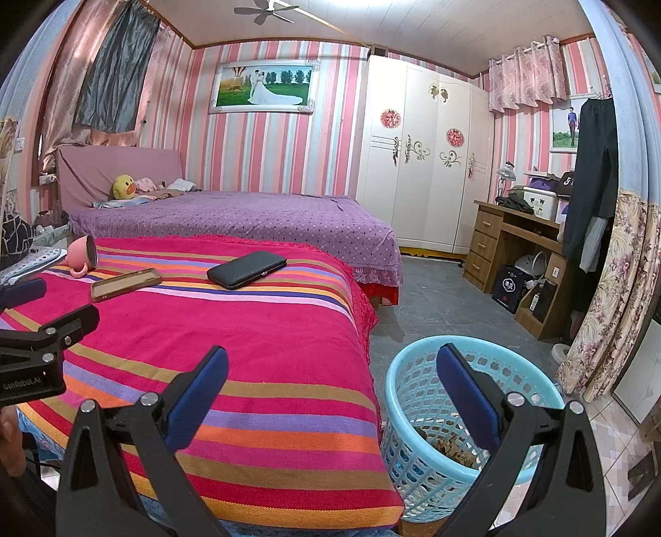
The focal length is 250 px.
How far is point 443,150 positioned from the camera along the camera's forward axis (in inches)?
91.59

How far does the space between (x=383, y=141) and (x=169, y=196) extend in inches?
85.23

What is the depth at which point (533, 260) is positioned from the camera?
1.500 metres

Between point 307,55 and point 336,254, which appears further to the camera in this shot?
point 307,55

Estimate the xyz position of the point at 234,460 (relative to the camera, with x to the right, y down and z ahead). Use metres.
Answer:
(-0.074, 0.145, 0.145)

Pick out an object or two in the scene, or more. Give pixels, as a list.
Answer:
- light blue plastic lattice basket (454, 417)

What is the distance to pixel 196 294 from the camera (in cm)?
37.4

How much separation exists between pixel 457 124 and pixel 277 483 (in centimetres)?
309.9

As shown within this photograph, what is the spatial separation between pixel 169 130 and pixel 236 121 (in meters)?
0.912

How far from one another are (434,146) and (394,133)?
0.458 meters

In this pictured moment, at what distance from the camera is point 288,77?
2444mm

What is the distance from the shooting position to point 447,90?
208.3 cm

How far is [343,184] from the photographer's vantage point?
3.014 meters

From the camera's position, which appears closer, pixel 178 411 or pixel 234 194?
pixel 178 411

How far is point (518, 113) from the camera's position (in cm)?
180.4

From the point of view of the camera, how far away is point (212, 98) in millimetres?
2455

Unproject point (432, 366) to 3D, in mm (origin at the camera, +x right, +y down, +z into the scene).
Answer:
(153, 144, 346)

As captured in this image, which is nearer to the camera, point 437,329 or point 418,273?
point 437,329
